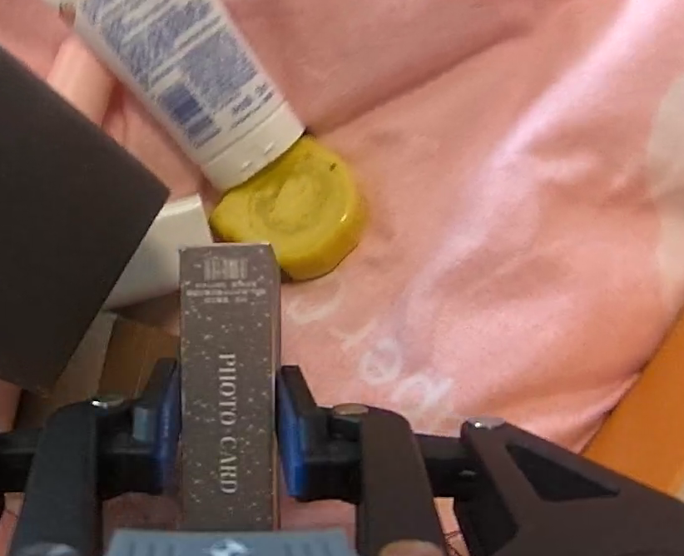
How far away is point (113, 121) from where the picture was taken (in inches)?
9.27

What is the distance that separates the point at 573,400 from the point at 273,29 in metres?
0.185

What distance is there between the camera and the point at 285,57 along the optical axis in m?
0.237

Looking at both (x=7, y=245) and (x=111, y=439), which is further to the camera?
(x=7, y=245)

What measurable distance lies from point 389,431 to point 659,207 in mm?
188

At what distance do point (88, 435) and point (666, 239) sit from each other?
229mm

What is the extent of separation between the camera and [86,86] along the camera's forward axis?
0.218 m

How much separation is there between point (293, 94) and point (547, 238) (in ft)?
0.380

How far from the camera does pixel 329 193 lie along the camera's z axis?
0.234 metres

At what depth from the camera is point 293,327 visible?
0.234 m

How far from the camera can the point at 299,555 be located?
2.26 inches

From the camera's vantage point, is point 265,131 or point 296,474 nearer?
point 296,474

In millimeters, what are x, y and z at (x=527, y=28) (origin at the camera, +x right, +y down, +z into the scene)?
(82, -103, 243)

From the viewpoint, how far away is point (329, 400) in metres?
0.221

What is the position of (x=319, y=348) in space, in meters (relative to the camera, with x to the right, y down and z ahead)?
(-0.008, 0.026, 0.230)

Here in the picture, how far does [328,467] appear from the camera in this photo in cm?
9.9

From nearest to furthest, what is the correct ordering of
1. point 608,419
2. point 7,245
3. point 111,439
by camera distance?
point 111,439
point 7,245
point 608,419

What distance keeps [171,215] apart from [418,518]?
180 mm

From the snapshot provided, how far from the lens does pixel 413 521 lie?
6.9 centimetres

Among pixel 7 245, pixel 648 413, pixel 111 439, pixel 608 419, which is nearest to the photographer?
pixel 111 439

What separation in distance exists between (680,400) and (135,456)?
0.149 metres

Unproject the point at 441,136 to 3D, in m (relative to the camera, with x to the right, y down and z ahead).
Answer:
(0.041, -0.056, 0.245)
